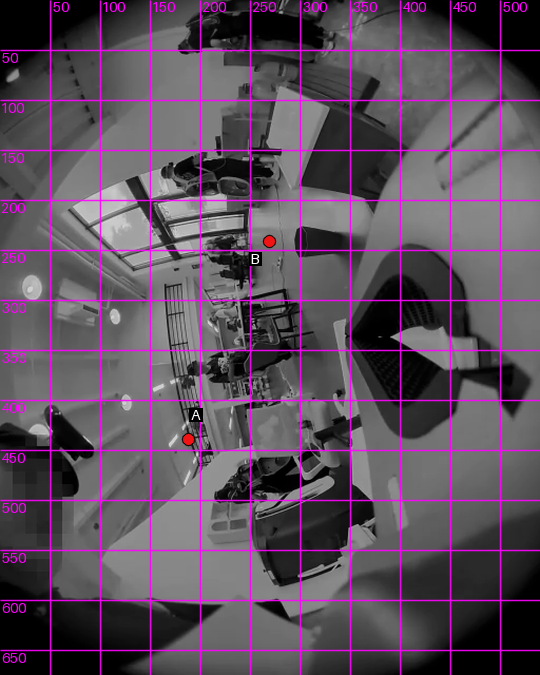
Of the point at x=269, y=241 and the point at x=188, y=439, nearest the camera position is the point at x=269, y=241.
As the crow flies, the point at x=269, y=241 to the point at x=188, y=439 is 7.08m.
